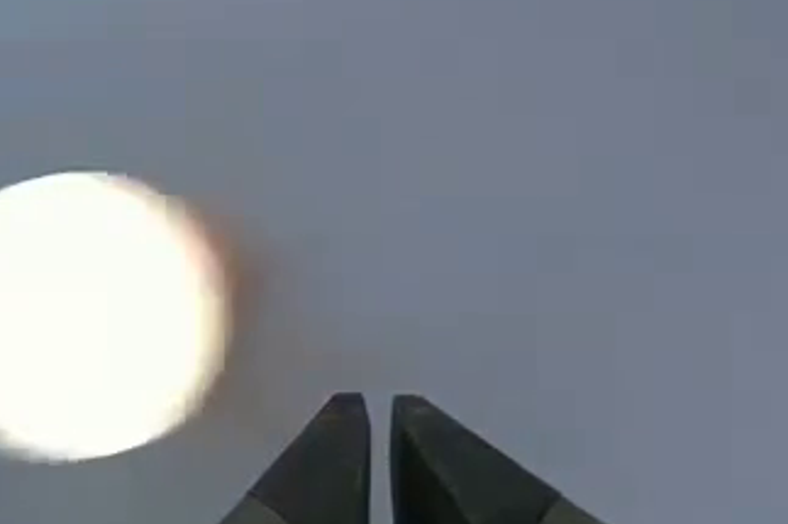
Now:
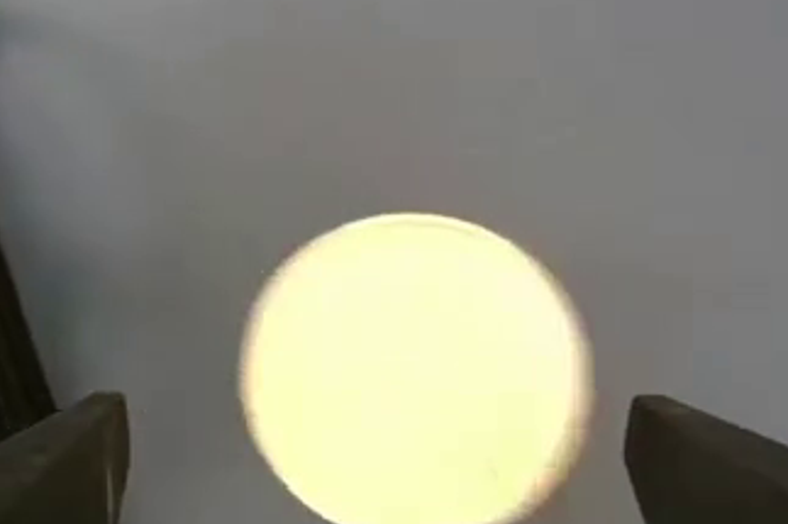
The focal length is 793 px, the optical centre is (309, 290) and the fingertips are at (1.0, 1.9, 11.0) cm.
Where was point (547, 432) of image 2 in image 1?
[185, 369]
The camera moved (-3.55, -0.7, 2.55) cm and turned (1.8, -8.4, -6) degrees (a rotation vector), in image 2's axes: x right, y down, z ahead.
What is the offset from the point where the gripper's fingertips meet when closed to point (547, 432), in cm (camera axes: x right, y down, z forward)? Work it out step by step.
Match in image 1: (185, 369)
Lens distortion: small
With the camera's turn undone = (185, 369) rotated by (-1.8, 8.4, 6) degrees = (293, 386)
Disparity in x = 293 - 547 = -254 px
Pixels from centre = 293 - 309 = -16 px
Depth = (focal length * move right - pixels from centre * move ahead) / disparity = (793 * (-3.55) - (-16) * 2.55) / (-254) = (-2815.15 - (-40.8)) / (-254) = -2774.35 / (-254) = 10.9 cm
Right of the camera = (x - centre x) * depth / focal length = (547 - 309) * 10.9 / 793 = 3.3 cm
Down from the camera = (y - centre y) * depth / focal length = (432 - 290) * 10.9 / 793 = 2.0 cm
Offset = (right, down, depth) - fingertips = (3.3, 2.0, 10.9) - (1.0, 1.9, 11.0) = (2.3, 0.1, -0.1) cm
Between the fingers? maybe
